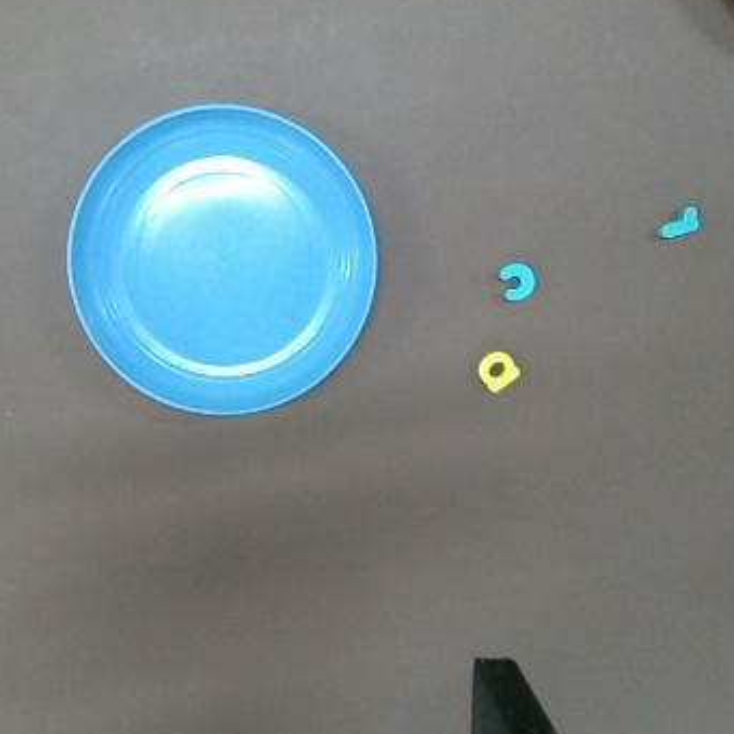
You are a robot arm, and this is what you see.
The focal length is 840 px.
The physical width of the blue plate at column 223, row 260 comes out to 19.6 cm.
